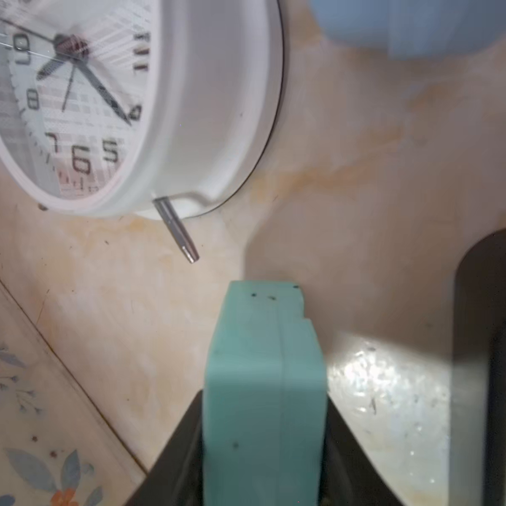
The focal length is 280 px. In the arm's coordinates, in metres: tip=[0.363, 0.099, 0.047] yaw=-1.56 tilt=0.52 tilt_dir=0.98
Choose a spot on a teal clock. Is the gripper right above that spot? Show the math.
Teal clock: pixel (263, 345)
Spot straight below the gripper: (256, 411)
Gap right in the picture ≈ 0.007 m
Gap up in the picture ≈ 0.029 m
Picture right, in the arm's axes = (cos(yaw), sin(yaw)) = (cos(-1.56), sin(-1.56)) = (0.011, -1.000)
Picture up, in the arm's axes = (-sin(yaw), cos(yaw)) = (1.000, 0.011)
Move = gap right × picture right + gap up × picture up = 0.007 × (0.011, -1.000) + 0.029 × (1.000, 0.011) = (0.029, -0.007) m
Target = tip + move = (0.363, 0.099) + (0.029, -0.007) = (0.392, 0.092) m
Length of the move = √(0.029² + (-0.007)²) = 0.030 m
Lined up (within 0.02 m)? 0.030 ≥ 0.02, so no
